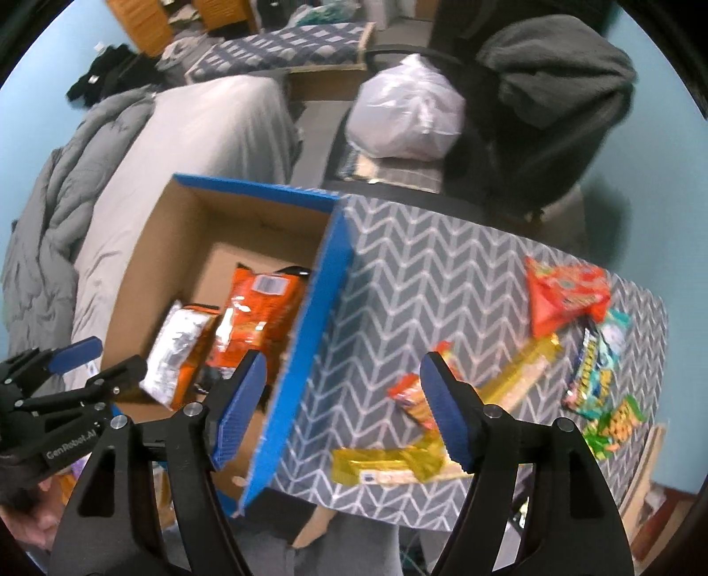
The spot at pixel (334, 486) sits 25.4 cm from the camera.
The spot at pixel (291, 142) lies at roughly 113.0 cm from the camera.
Measured from the camera, the spot at pixel (429, 341) is 28.5 cm away.
Seen from the camera, the spot at pixel (328, 301) lies at a depth of 28.2 cm.
The estimated depth of the spot at pixel (267, 61) from the camera is 103.0 cm.
Between the spot at pixel (492, 183) and the spot at pixel (203, 293), the greater distance from the camera belongs to the spot at pixel (492, 183).
The segment joining the spot at pixel (429, 341) and the spot at pixel (328, 301) has a length of 11.9 cm.
In the real scene, the spot at pixel (334, 486) and the spot at pixel (492, 183) are separated by 67.7 cm, point to point.
